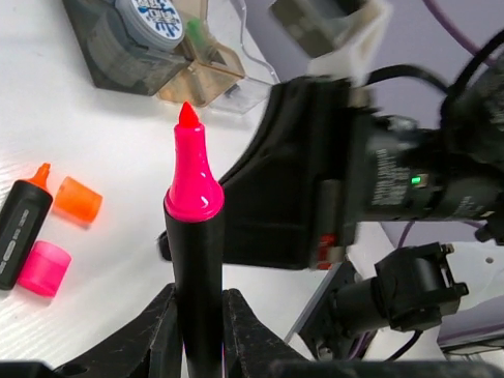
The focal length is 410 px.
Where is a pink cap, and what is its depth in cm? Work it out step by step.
Position in the image: (47, 264)
Edge pixels: (33, 291), (56, 247)
Span in the image = √((56 - 33)² + (291 - 247)²) = 50 px
Real span ≈ 3.3 cm
Depth = focal length · real span / span in the image = 410 · 3.3 / 50 = 27.1 cm
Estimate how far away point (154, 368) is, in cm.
7.9
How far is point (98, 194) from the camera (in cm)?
31.7
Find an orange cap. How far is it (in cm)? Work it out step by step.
Position in the image: (77, 200)
Edge pixels: (58, 190), (97, 213)
Span in the image = √((97 - 58)² + (213 - 190)²) = 45 px
Real span ≈ 3.2 cm
Depth = focal length · real span / span in the image = 410 · 3.2 / 45 = 29.2 cm
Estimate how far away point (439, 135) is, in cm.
21.8
